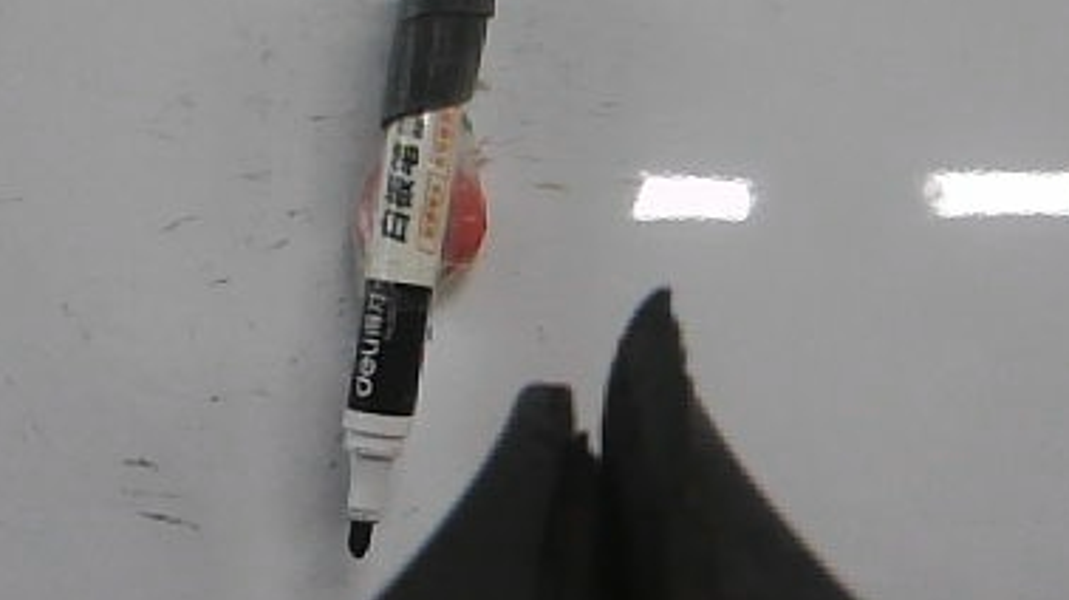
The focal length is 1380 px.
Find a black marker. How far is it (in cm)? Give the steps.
Location: (445, 12)
Edges: (370, 231), (443, 242)
Size in pixels = √((443 - 370)² + (242 - 231)²) = 74 px
True size ≈ 1.6 cm
Distance = focal length × true size / size in pixels = 1380 × 1.6 / 74 = 29.8 cm
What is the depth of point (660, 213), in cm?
33.2
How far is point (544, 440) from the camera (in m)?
0.112
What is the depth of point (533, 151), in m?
0.331
